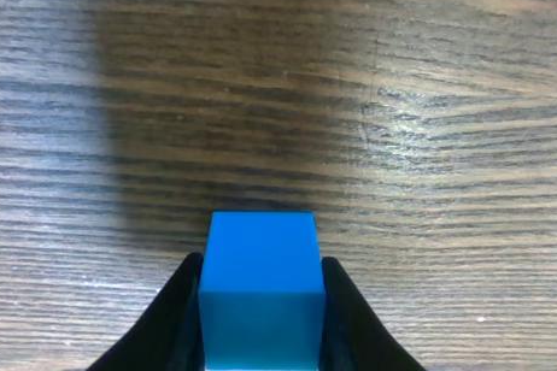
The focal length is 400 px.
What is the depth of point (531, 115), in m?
0.090
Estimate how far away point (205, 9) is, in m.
0.079
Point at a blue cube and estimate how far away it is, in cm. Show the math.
Position in the image: (263, 294)
Opposite edges: (199, 290), (323, 290)
Span in pixels = 323 − 199 = 124 px
True span ≈ 2.4 cm
Distance from the camera = focal length × true span / span in pixels = 400 × 2.4 / 124 = 7.7 cm
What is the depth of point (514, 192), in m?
0.099
